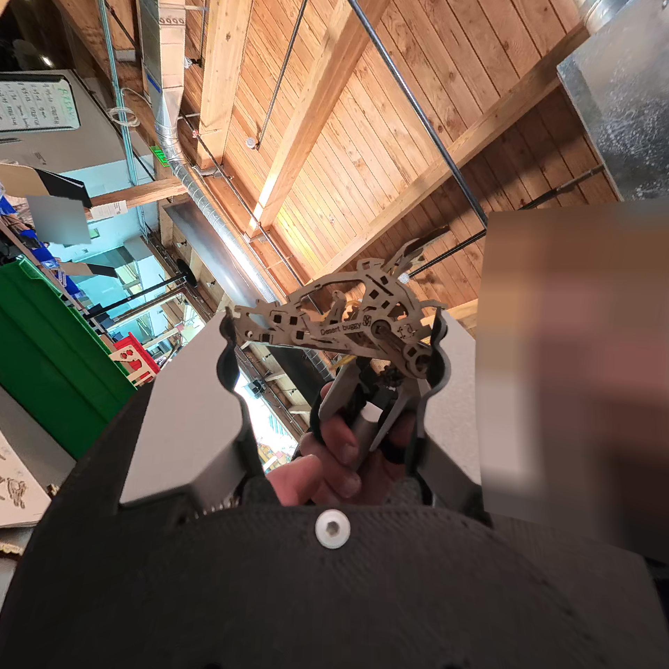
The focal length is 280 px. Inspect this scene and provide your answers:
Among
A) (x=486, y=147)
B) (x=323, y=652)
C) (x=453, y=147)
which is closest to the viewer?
(x=323, y=652)

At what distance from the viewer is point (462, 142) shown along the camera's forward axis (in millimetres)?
1908

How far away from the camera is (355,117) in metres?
2.680

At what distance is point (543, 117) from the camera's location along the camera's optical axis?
186.0 centimetres

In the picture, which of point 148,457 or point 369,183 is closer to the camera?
point 148,457

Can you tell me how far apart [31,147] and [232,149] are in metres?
3.940

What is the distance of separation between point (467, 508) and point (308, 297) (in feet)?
15.032

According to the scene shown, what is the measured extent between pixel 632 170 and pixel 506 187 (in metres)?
1.165

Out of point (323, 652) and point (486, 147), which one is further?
point (486, 147)

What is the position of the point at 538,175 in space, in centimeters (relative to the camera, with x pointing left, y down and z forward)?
(-148.1, -115.0, 203.4)

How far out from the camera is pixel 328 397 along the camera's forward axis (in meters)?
0.199

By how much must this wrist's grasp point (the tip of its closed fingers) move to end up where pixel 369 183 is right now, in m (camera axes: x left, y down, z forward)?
(-0.369, -1.579, 2.810)

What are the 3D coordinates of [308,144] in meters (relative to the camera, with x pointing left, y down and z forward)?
(0.286, -2.069, 3.055)

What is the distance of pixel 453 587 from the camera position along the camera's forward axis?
43 millimetres

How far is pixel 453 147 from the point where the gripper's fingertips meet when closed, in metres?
2.367

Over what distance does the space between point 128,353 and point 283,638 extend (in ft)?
2.249

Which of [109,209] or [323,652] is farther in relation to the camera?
[109,209]

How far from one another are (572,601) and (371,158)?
10.816ft

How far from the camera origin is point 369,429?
0.746 ft

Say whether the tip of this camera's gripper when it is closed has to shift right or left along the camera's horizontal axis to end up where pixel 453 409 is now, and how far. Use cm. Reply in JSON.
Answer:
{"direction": "right", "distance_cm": 3.2}

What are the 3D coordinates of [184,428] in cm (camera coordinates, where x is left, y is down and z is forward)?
(3.8, 2.4, 7.2)

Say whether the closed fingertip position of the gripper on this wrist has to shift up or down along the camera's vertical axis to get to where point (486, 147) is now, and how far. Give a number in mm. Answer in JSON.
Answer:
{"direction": "up", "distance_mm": 1418}

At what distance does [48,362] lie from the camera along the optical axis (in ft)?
1.168

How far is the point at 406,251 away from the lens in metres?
0.151

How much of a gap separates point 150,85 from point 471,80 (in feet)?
11.448

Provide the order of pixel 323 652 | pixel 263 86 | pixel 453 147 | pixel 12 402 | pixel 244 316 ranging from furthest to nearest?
pixel 263 86, pixel 453 147, pixel 12 402, pixel 244 316, pixel 323 652

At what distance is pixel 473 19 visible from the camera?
6.008 ft
